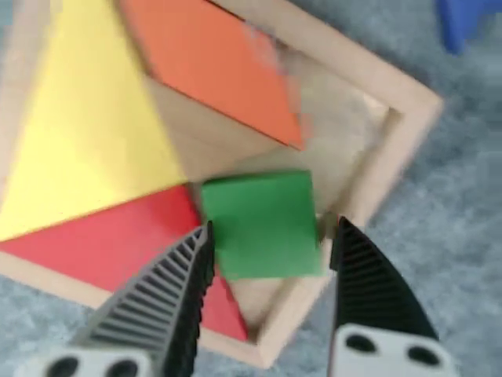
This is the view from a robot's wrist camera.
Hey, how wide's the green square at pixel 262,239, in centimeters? 3.5 centimeters.
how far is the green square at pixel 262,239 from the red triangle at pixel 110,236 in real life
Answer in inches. 2.1 inches.
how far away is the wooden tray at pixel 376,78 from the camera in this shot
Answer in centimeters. 10.6 centimeters.
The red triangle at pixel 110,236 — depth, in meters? 0.122 meters.
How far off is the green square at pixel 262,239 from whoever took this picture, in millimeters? 120 millimeters.
